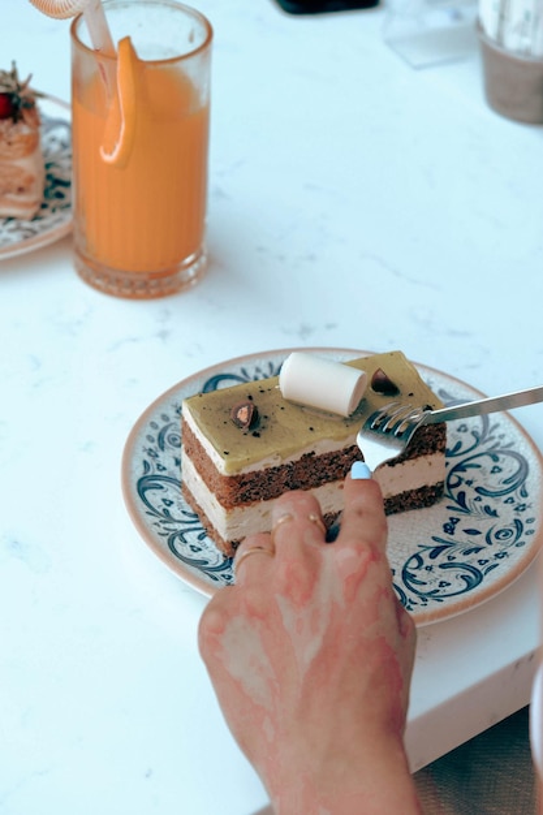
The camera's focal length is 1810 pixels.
Input: How much length does the orange juice at (149, 179) have?
Output: 97 mm
Input: Determine the physical width of the orange juice at (149, 179).
Output: 63 mm
Input: Measure longest side of the layered cake at (301, 448).
Output: 108 mm
Input: The green pistachio icing at (292, 417) vs the orange juice at (149, 179), which is nearer the lens?
Output: The green pistachio icing
Input: What's the distance from my viewpoint to the layered cake at (301, 448)?
Output: 735 mm
